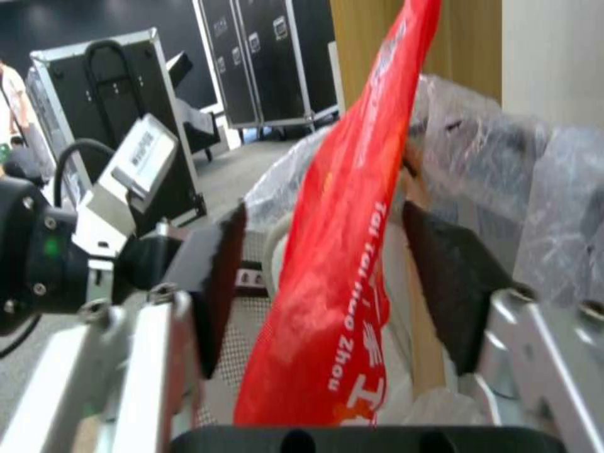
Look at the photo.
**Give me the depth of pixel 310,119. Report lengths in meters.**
About 2.220 meters.

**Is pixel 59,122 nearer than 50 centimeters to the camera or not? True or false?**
False.

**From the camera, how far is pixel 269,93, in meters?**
About 2.507 meters.

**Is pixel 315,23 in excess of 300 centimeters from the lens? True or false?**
False.

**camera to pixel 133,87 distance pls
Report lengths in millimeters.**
About 1394 millimeters.

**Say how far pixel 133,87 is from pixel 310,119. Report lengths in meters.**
About 1.179 meters.

